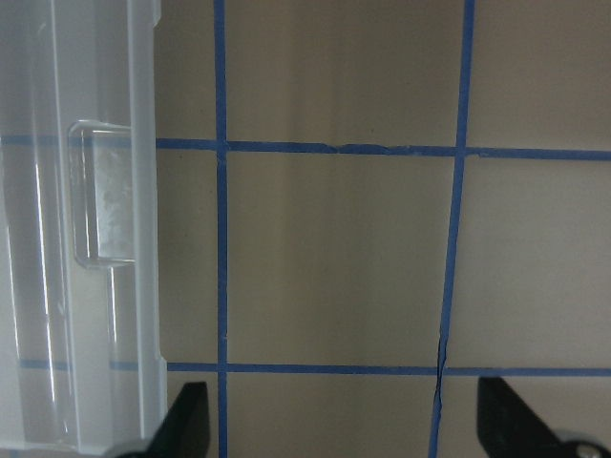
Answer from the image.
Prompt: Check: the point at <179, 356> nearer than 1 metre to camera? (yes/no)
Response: yes

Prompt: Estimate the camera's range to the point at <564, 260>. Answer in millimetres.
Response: Approximately 464 millimetres.

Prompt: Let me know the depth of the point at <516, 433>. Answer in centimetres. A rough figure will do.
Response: Estimated at 12 centimetres.

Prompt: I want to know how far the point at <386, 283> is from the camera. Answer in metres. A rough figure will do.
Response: 0.47 metres, roughly.

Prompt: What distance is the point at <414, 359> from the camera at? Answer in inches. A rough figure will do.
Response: The camera is 19 inches from the point at <414, 359>.

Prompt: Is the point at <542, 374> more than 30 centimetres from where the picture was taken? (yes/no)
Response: yes

